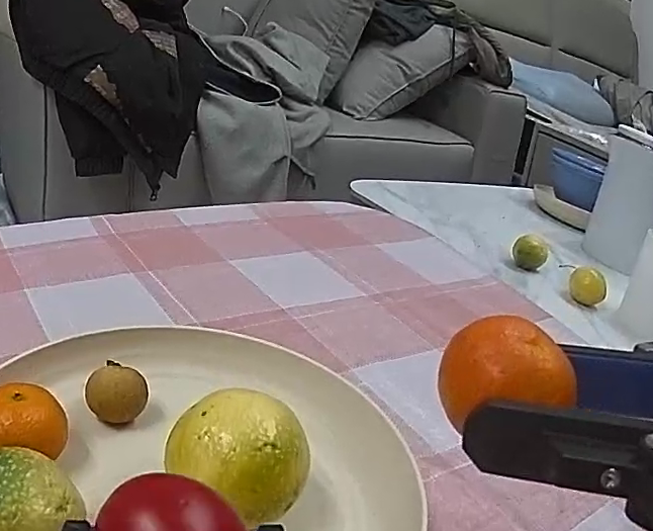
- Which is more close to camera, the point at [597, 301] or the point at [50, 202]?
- The point at [597, 301].
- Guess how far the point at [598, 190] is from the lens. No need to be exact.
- 108 centimetres.
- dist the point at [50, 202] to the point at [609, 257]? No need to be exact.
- 98 centimetres.
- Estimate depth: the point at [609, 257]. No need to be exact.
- 96 centimetres.
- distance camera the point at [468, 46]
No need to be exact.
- 165 centimetres.
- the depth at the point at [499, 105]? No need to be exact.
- 168 centimetres.
